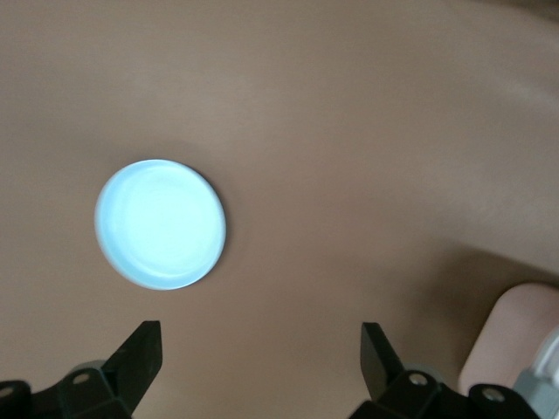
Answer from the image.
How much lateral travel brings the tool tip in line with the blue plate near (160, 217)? 6.5 inches left
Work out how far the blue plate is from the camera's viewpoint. 19.0 inches
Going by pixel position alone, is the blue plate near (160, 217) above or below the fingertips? above
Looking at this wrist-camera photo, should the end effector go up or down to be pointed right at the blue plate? up
